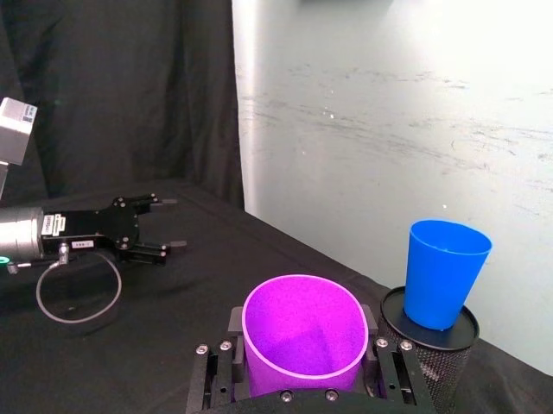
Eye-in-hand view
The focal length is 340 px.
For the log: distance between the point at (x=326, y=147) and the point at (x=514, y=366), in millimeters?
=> About 632 mm
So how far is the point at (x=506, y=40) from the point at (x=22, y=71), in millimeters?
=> About 915 mm
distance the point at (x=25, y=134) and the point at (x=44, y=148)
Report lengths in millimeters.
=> About 574 mm
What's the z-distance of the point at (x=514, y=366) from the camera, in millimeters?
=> About 374 mm
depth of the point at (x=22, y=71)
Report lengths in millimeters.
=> About 693 mm
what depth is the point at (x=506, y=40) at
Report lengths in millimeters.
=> About 560 mm
